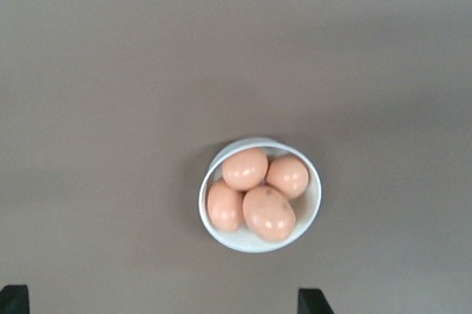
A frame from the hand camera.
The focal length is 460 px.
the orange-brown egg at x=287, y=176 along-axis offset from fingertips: 10.5 inches
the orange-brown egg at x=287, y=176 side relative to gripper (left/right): right
